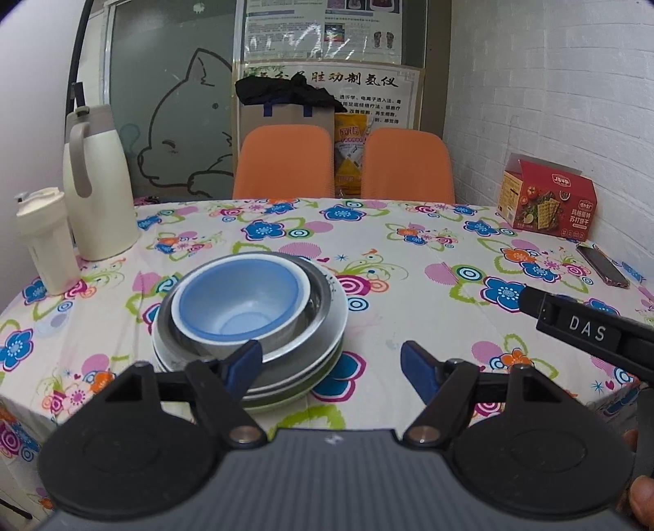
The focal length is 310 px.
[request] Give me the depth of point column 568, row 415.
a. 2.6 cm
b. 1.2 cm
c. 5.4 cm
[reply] c. 5.4 cm
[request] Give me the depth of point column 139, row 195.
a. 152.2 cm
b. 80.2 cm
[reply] a. 152.2 cm
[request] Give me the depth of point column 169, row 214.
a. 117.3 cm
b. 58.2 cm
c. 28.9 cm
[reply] b. 58.2 cm
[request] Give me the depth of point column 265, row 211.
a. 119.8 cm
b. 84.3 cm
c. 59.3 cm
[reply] c. 59.3 cm
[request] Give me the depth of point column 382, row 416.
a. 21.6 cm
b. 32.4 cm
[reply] a. 21.6 cm
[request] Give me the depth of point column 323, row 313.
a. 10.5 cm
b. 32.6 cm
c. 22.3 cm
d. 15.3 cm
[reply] c. 22.3 cm
